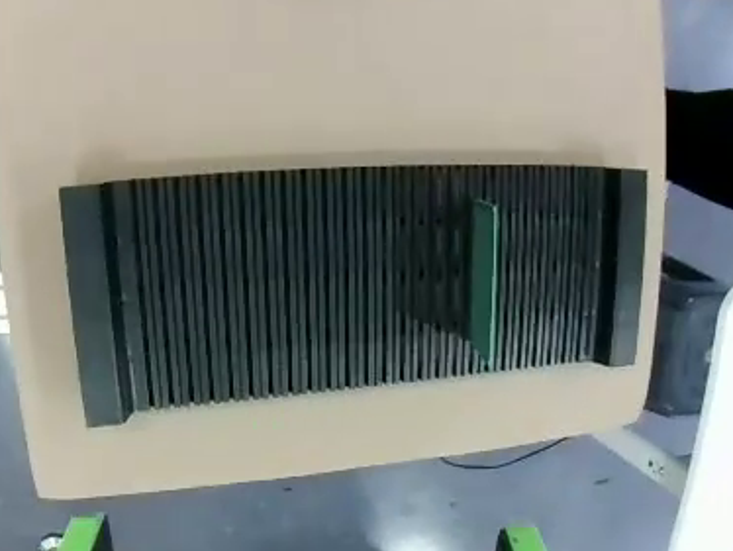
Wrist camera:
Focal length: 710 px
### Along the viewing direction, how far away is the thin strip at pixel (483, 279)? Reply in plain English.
Estimated at 54.2cm.

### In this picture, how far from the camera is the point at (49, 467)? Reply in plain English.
The camera is 52.0cm from the point at (49, 467).

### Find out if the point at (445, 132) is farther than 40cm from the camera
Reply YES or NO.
YES.

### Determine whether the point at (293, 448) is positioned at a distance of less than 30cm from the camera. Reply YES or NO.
NO.

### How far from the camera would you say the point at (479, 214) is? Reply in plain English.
The camera is 54.0cm from the point at (479, 214).

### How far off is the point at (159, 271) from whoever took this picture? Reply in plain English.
Maybe 50.1cm.

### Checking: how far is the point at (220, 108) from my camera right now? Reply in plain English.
Roughly 51.5cm from the viewpoint.

